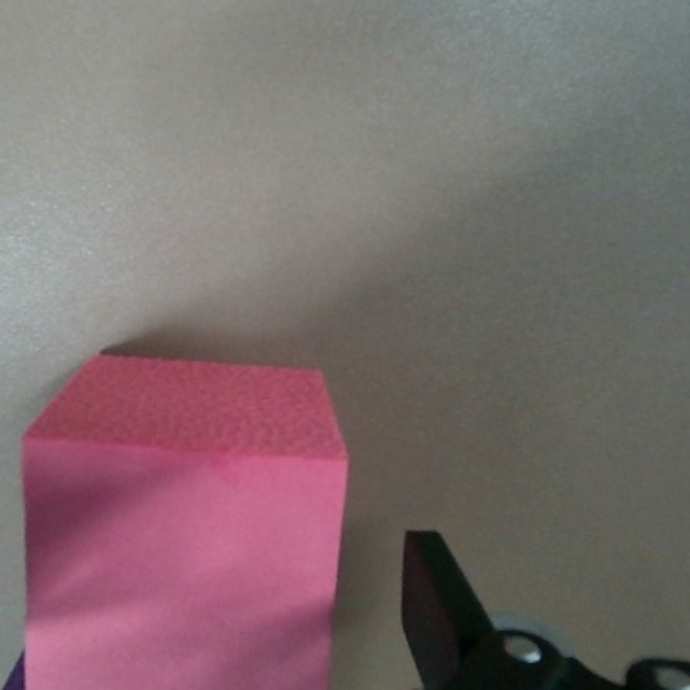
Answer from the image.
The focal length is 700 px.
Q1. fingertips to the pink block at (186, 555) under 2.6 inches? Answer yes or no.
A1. yes

